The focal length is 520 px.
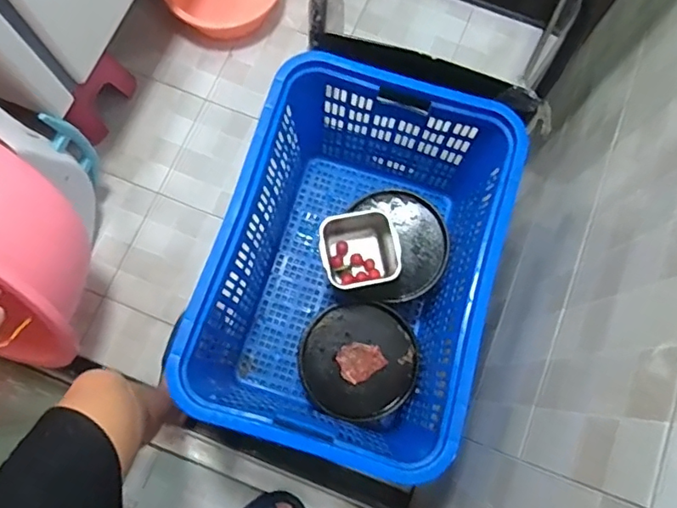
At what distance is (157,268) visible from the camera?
1329 millimetres

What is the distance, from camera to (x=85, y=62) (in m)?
1.059

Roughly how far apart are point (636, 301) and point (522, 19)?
1203 mm

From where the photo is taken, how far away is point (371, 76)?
956 millimetres

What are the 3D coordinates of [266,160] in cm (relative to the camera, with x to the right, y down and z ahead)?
(-12.7, -16.4, 92.4)

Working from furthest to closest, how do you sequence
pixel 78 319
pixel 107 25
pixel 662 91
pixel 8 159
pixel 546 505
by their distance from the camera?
pixel 78 319, pixel 107 25, pixel 8 159, pixel 662 91, pixel 546 505

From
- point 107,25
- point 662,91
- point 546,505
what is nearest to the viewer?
point 546,505

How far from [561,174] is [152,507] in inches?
46.20

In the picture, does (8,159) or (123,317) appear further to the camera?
(123,317)

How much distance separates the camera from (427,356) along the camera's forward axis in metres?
0.991

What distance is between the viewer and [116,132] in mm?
1410

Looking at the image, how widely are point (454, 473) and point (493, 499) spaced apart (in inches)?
8.94

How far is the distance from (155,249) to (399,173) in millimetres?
643

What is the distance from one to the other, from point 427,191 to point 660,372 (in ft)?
2.561

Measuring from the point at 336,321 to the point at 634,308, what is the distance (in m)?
0.564

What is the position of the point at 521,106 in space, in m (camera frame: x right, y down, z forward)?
(0.323, -0.259, 0.923)

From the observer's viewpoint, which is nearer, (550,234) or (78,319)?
(550,234)

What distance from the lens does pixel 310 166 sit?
1.217m

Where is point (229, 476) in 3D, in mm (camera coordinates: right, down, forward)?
(-261, 534, 1261)

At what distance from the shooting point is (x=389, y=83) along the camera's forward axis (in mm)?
949

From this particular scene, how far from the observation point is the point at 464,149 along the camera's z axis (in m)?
1.058

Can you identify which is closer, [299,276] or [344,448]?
[344,448]

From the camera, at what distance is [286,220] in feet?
3.914
